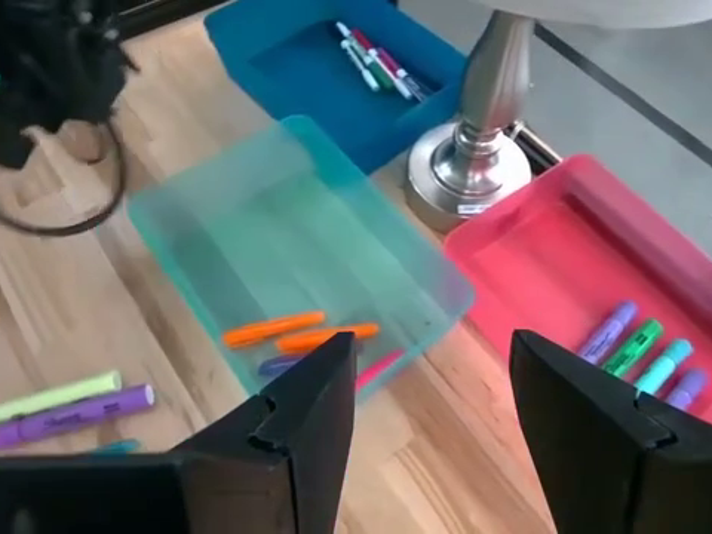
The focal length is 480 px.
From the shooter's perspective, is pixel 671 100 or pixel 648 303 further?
pixel 671 100

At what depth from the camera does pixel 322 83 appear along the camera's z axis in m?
0.581

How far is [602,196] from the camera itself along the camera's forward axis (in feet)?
1.479

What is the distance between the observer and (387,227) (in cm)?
44.4

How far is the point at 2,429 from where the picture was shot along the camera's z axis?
1.245ft

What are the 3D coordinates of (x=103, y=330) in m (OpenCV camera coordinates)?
(-0.219, 0.055, 0.434)

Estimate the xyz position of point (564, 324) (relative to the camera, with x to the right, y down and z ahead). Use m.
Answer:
(0.191, 0.052, 0.427)

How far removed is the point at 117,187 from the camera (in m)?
0.507

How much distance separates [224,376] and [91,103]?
0.745 ft

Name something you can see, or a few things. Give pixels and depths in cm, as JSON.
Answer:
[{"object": "blue bin", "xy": [298, 67], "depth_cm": 59.4}]

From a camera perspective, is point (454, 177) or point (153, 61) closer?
point (454, 177)

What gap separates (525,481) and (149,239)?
14.56 inches

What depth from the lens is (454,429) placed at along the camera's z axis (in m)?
0.388

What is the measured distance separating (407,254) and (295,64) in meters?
0.303

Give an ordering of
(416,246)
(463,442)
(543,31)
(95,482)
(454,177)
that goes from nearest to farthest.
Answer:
(95,482) → (463,442) → (416,246) → (454,177) → (543,31)

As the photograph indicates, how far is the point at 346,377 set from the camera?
0.091 m

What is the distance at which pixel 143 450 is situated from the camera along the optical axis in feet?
1.260

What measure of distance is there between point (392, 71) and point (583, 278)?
0.325 meters
